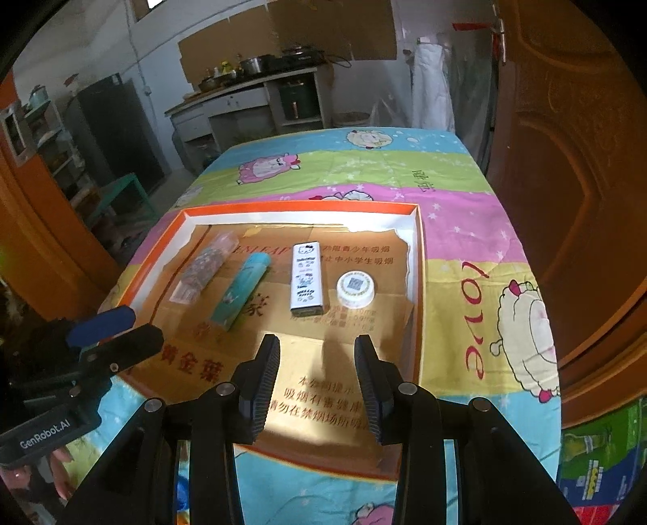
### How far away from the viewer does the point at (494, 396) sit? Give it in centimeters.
13.4 centimeters.

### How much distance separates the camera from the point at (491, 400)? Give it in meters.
0.132 meters.

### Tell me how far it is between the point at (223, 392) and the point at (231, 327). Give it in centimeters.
13.8 centimeters.

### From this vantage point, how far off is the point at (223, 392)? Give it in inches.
2.9 inches.

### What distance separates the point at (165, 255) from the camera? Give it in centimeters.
28.0 centimeters.

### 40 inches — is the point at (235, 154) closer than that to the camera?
Yes.

